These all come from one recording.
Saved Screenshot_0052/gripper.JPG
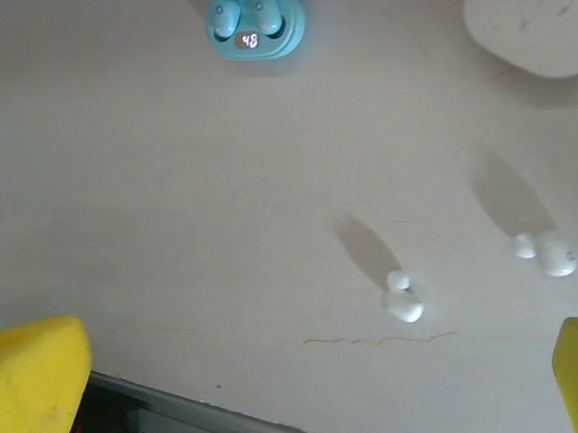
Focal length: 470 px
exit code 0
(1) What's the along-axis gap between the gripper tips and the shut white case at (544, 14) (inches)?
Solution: 4.8 inches
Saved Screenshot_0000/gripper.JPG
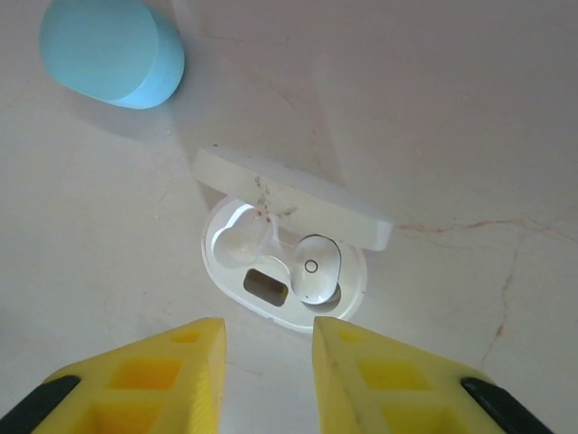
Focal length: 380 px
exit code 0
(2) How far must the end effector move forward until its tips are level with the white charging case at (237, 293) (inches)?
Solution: 1.4 inches
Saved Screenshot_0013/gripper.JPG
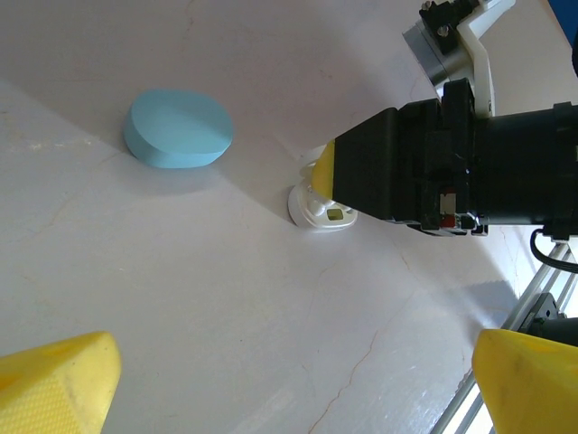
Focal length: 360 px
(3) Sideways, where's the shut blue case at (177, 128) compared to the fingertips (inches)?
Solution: 2.5 inches left
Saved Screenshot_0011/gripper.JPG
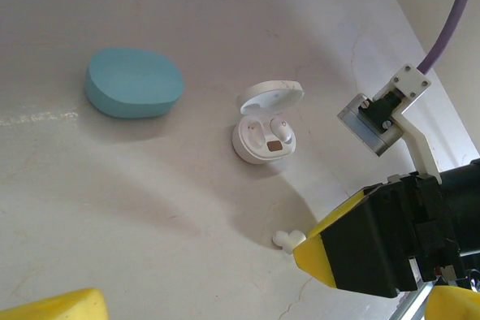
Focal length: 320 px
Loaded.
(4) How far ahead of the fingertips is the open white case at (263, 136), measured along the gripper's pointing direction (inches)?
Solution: 7.0 inches
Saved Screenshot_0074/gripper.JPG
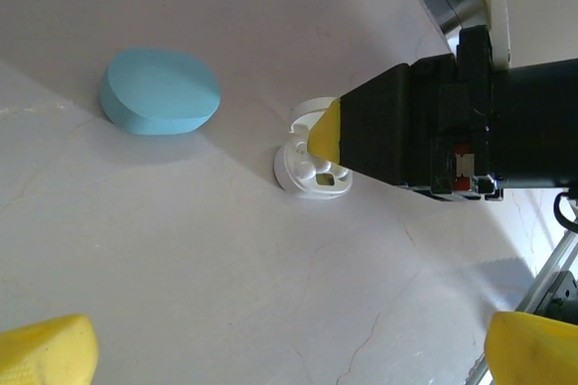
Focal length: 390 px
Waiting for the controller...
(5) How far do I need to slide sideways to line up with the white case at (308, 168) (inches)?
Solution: 0.5 inches right
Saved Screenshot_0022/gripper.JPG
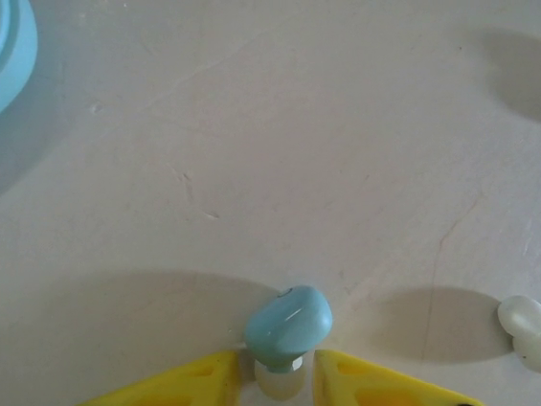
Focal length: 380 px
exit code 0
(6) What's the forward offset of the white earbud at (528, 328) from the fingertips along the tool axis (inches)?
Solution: 0.4 inches
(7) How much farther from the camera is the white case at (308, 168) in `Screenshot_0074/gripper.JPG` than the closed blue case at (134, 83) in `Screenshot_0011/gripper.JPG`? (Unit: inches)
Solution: 1.9 inches
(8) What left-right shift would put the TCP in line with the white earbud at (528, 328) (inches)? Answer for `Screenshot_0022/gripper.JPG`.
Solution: 2.7 inches right
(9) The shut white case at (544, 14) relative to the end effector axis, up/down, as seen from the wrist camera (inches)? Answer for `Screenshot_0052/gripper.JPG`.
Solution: 1.8 inches up
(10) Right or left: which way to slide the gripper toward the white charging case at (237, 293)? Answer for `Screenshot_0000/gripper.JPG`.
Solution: left
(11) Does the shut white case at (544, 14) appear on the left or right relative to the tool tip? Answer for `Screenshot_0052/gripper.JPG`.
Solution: right
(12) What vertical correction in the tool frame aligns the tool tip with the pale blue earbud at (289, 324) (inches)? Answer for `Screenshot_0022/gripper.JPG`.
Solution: 0.6 inches up
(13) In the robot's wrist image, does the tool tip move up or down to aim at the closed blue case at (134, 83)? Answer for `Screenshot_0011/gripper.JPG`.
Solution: up
